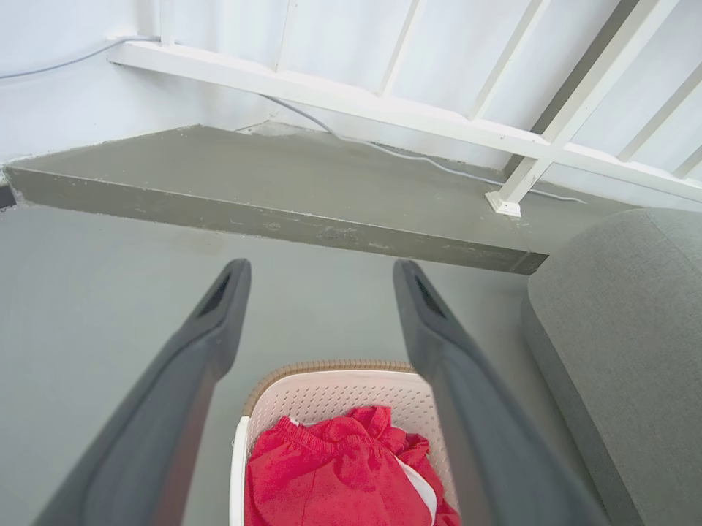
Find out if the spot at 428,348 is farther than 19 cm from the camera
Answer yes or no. no
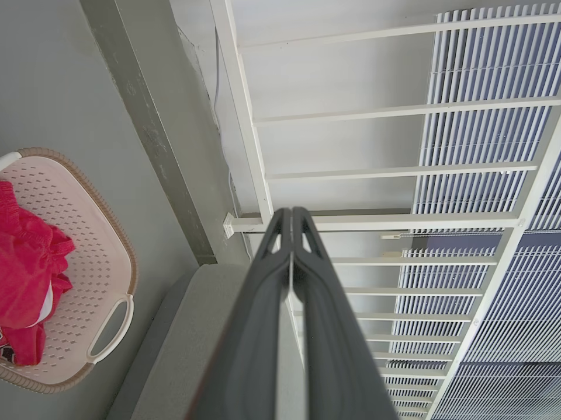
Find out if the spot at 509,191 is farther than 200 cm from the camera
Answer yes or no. no
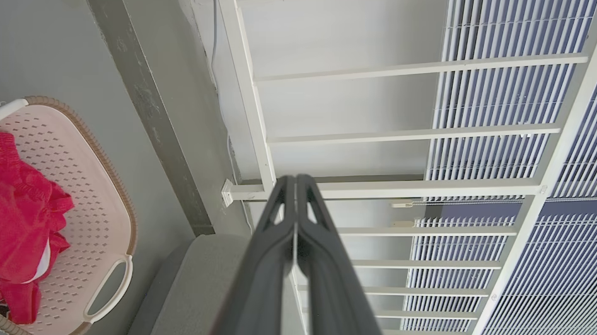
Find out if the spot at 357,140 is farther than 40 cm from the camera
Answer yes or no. yes
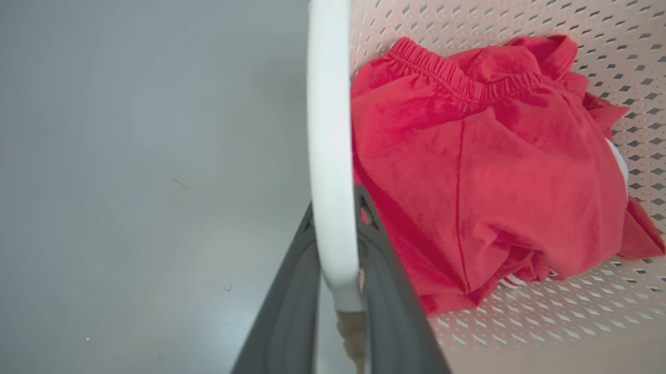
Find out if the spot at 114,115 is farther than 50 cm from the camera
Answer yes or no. no
